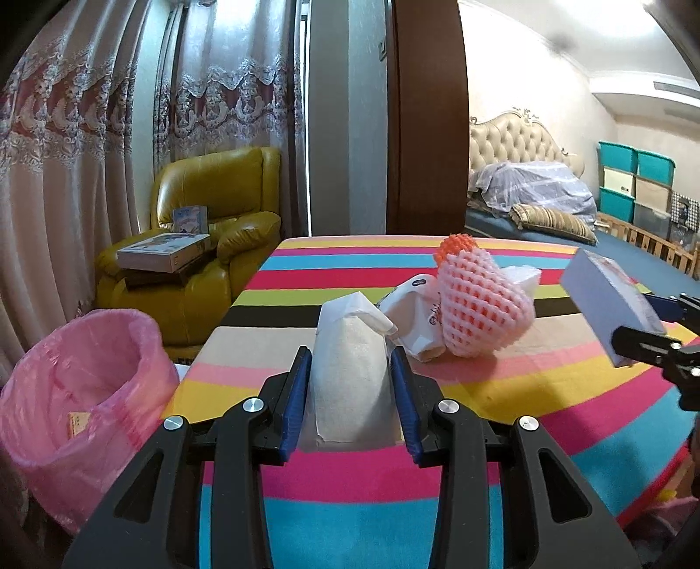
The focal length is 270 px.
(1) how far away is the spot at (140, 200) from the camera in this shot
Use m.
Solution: 1.199 m
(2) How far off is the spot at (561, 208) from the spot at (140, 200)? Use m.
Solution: 2.848 m
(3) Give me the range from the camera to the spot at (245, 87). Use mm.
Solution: 1322 mm
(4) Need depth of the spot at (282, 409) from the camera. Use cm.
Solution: 7.6 cm
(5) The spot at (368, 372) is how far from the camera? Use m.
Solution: 0.102 m
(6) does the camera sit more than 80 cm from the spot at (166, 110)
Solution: Yep
